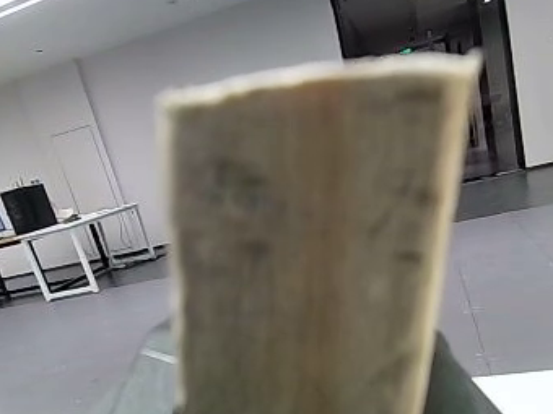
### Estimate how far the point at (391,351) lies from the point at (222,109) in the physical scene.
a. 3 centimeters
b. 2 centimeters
a. 3 centimeters

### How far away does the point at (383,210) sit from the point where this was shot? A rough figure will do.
5 centimeters.

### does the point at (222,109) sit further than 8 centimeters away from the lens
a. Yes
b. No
b. No

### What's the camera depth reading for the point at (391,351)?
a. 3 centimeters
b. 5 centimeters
b. 5 centimeters

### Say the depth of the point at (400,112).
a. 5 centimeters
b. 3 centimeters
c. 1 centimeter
a. 5 centimeters

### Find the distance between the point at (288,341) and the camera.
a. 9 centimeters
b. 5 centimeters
b. 5 centimeters

